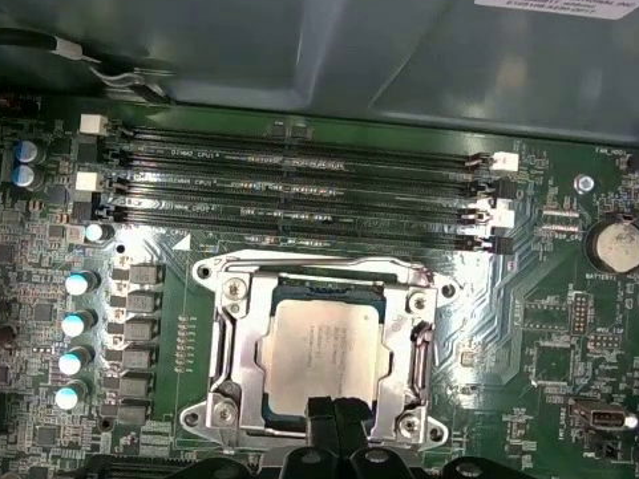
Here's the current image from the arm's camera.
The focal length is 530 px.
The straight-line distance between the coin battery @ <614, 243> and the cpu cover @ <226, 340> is 6.0 inches.
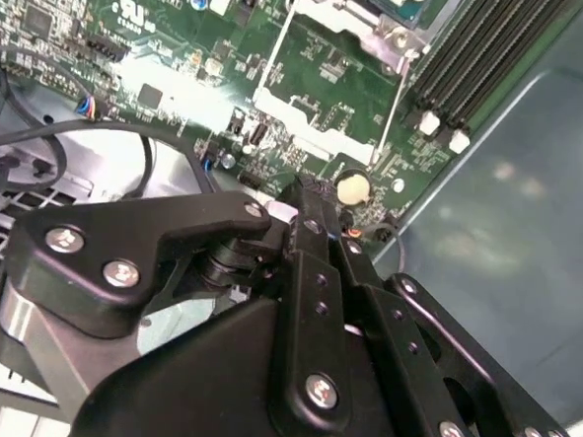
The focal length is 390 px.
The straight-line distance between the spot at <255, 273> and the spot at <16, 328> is 2.4 inches.
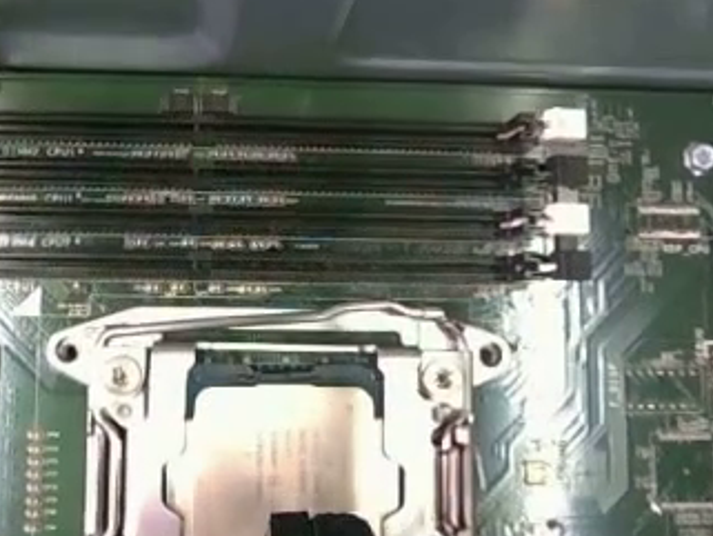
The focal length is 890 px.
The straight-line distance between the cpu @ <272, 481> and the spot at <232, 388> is 0.8 inches.
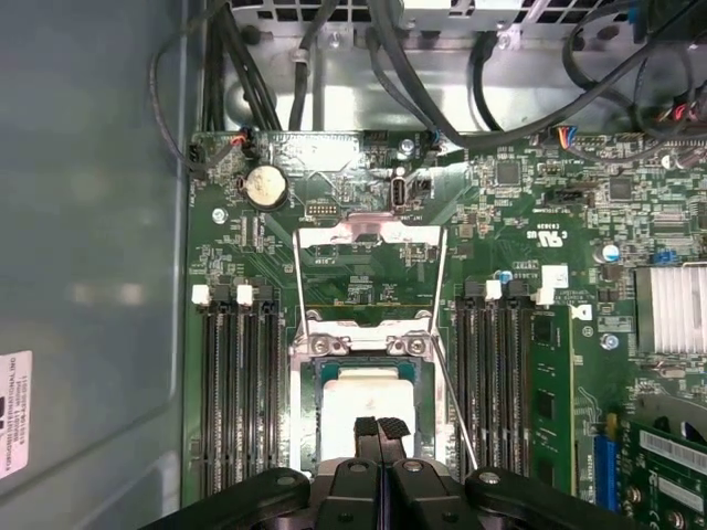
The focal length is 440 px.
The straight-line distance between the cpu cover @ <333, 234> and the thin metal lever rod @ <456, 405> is 4.1 inches.
